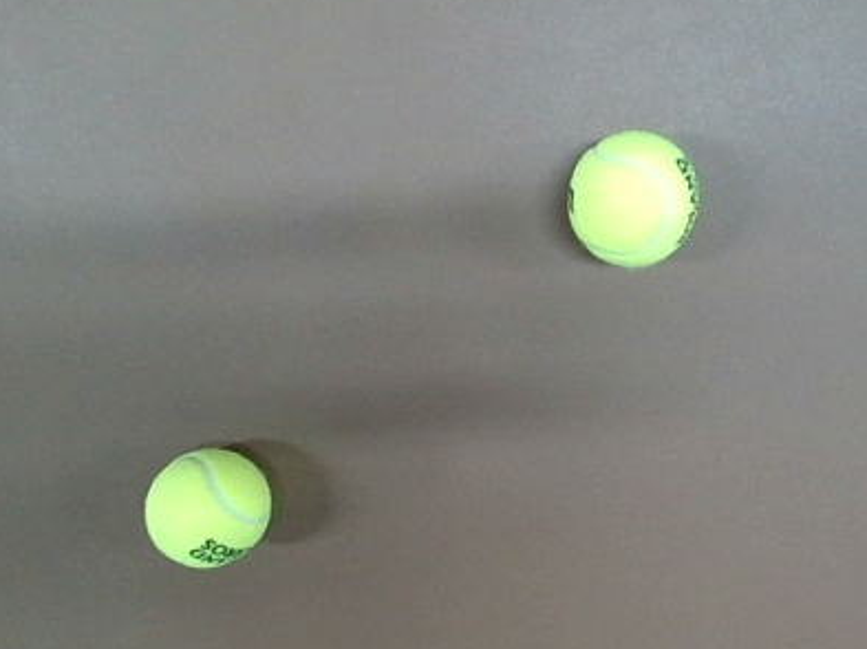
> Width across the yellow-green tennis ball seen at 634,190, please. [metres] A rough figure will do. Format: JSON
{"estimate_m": 0.06}
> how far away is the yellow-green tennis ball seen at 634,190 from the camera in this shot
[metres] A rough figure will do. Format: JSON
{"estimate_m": 0.41}
